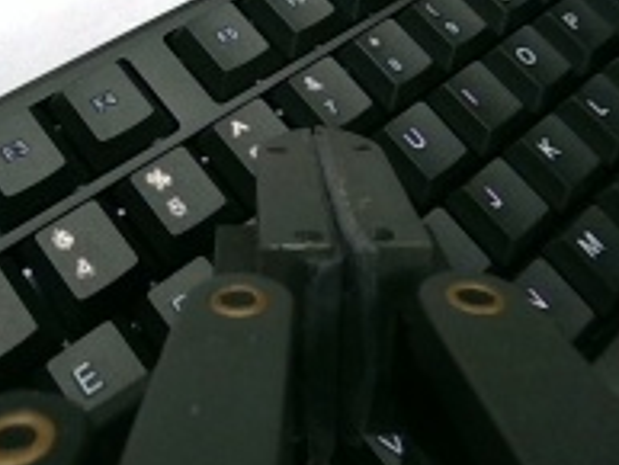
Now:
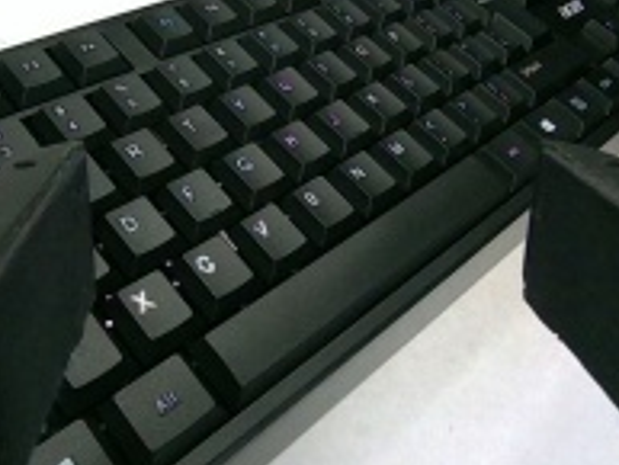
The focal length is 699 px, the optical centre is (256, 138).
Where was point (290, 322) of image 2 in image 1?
out of view
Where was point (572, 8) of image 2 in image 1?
out of view
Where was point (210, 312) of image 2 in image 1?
out of view
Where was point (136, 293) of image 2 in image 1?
out of view
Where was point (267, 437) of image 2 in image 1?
out of view
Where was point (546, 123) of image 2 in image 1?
out of view
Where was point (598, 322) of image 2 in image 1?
on the gripper
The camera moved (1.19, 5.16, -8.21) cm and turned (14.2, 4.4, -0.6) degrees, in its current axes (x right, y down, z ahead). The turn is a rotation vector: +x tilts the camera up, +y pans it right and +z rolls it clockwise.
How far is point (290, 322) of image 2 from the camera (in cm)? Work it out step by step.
Same point in image 1: out of view, so can't triangulate
Depth ≈ 16.4 cm
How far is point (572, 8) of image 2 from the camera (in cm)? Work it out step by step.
Same point in image 1: out of view, so can't triangulate
Depth ≈ 30.9 cm
